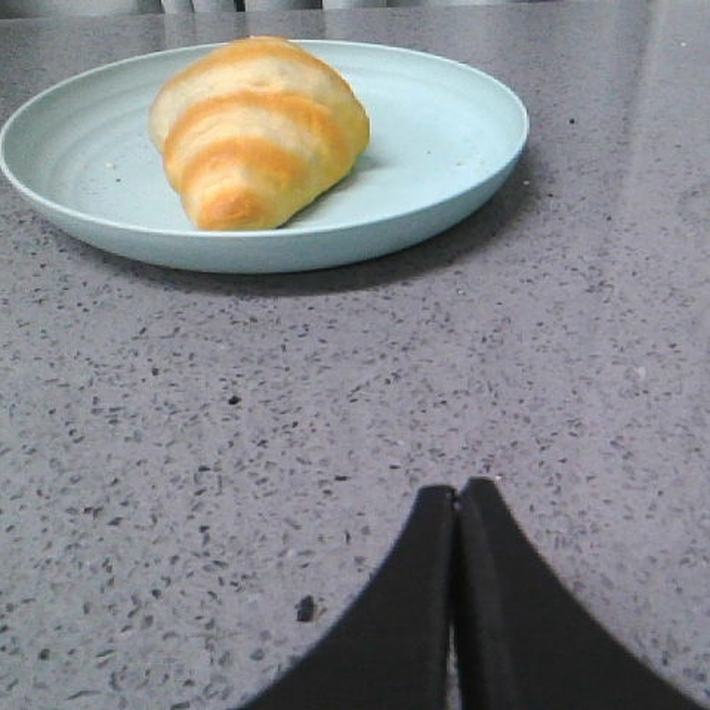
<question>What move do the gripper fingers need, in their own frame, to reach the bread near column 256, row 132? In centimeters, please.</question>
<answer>I'd say 7.1 centimeters to the left, 4.9 centimeters up and 16.7 centimeters forward.</answer>
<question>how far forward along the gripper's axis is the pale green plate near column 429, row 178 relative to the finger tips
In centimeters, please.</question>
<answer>21.0 centimeters along the approach axis.</answer>
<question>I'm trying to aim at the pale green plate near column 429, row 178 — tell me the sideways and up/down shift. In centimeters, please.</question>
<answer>The move is 1.2 centimeters to the left and 2.8 centimeters up.</answer>
